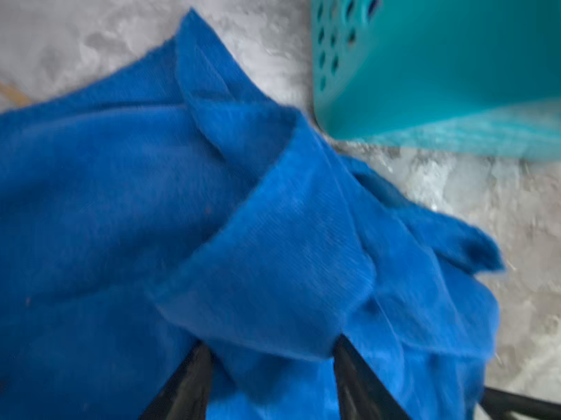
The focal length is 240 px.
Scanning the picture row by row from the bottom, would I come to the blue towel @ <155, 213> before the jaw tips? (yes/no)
No.
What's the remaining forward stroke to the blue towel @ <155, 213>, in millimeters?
23 mm.
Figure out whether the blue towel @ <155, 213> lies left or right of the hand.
Hmm, left.
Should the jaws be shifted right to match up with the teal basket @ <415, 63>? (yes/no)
Yes.
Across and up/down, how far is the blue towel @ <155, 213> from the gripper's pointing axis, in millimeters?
You'd move 45 mm left and 47 mm up.
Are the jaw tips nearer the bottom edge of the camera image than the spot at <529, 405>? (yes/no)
No.
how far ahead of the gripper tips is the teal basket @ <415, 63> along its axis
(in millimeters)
Roughly 13 mm ahead of the tips.
